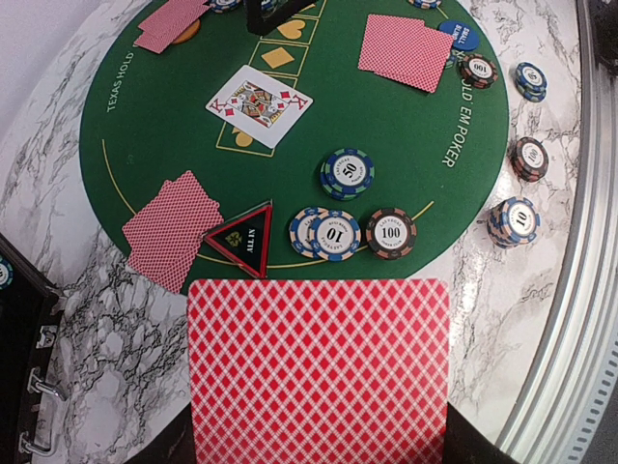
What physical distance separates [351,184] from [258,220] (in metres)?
0.081

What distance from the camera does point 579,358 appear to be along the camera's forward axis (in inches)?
9.24

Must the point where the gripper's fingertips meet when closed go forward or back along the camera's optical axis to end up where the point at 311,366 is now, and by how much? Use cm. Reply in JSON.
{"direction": "back", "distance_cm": 2.4}

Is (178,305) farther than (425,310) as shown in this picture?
Yes

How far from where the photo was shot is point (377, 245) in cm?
24.7

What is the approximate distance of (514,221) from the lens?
230 mm

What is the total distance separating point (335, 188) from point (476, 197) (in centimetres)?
12.7

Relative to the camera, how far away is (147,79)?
0.304 metres

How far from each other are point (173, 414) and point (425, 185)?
0.303 metres

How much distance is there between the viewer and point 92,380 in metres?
0.253

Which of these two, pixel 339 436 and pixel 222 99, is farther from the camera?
pixel 222 99

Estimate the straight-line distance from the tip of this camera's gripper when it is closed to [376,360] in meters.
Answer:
0.037

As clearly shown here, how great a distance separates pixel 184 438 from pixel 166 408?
235 millimetres

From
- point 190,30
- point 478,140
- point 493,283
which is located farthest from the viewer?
point 190,30

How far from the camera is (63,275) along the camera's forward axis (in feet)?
0.893

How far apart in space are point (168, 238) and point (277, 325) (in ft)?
0.769

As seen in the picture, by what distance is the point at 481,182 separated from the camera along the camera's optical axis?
0.266 metres

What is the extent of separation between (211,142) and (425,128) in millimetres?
198

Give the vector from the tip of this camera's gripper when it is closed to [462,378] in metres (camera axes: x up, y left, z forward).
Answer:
(-0.066, -0.124, 0.148)

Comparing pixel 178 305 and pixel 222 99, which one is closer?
pixel 178 305

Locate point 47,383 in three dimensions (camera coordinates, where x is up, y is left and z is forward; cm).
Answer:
(-15.2, 28.1, 23.9)

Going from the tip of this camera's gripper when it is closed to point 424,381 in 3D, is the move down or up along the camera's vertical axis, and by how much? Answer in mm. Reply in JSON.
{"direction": "up", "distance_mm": 20}

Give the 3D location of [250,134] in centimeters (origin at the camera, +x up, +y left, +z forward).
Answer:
(9.4, 5.9, 28.3)

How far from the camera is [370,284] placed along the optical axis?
2.85 inches

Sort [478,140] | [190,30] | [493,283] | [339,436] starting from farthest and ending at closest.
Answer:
[190,30]
[478,140]
[493,283]
[339,436]

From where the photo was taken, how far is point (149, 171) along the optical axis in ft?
0.928

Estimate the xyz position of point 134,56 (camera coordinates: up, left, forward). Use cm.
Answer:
(22.1, 22.0, 31.3)
